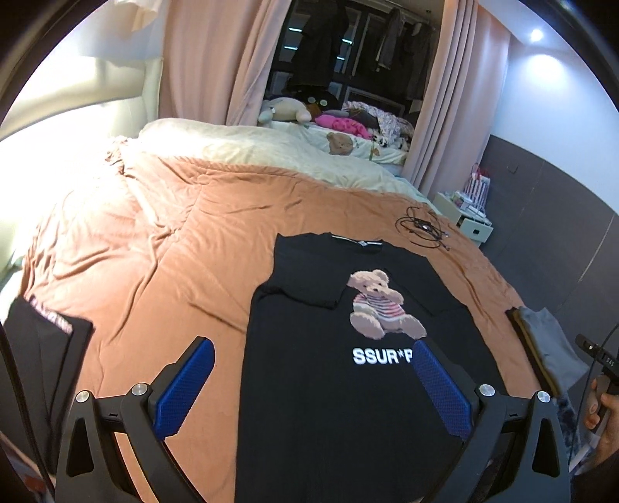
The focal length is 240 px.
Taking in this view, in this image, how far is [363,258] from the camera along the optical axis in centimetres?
65.2

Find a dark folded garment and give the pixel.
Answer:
[42, 348]

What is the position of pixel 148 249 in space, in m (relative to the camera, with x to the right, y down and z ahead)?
(-0.401, -0.048, 0.489)

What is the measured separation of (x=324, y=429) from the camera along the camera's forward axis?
0.28 m

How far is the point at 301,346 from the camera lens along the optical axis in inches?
15.37

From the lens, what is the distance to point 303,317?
44.3cm

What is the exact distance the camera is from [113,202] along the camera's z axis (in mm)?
476

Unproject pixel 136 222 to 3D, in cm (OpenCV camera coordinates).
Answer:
(-48.1, -12.7, 52.2)

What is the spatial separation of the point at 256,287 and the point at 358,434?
13.53 inches

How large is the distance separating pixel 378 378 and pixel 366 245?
421 mm

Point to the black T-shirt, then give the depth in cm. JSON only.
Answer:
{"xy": [329, 387], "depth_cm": 33.9}

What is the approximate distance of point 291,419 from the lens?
11.27 inches

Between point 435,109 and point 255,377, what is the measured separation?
5.770 feet

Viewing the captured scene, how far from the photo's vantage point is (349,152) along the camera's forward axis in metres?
1.50

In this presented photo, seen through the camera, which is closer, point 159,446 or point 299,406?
point 159,446

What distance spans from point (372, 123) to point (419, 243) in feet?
3.89

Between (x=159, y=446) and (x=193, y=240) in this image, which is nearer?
(x=159, y=446)

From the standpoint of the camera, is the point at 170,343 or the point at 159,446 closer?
the point at 159,446

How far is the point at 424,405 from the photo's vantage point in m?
0.33
